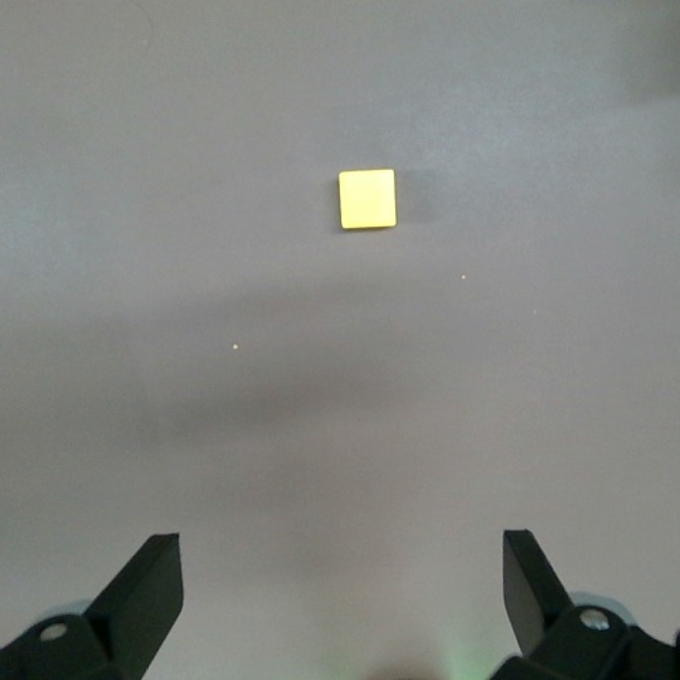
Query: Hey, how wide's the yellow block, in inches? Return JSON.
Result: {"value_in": 2.0}
